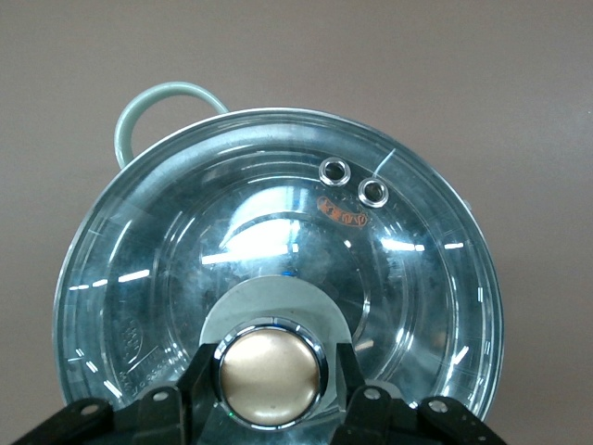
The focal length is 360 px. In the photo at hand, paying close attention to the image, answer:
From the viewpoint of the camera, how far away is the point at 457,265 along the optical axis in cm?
19.6

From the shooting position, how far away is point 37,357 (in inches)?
13.07

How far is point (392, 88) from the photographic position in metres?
0.327

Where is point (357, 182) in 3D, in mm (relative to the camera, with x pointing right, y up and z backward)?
(32, 24, -197)

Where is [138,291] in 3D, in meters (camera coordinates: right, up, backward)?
(-0.094, -0.038, -0.208)

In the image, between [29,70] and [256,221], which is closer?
[256,221]

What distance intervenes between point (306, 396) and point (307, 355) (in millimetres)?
15

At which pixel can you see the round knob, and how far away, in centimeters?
(271,372), 13.8 centimeters

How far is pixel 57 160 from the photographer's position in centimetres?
32.8

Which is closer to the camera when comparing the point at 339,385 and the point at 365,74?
the point at 339,385

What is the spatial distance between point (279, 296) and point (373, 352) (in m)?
0.077

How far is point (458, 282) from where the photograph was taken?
197 mm

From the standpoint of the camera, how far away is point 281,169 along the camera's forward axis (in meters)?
0.198

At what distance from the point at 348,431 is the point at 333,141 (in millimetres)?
139

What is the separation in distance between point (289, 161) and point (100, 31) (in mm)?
261

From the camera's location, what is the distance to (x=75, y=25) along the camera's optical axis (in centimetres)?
32.5

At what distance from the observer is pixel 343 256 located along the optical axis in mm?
206
